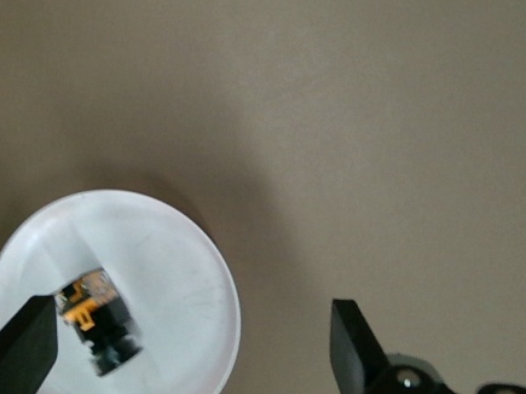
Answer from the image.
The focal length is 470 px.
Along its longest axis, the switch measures 2.5 inches.
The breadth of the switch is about 1.5 inches.
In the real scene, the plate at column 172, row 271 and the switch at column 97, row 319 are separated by 2.4 inches, point to point.
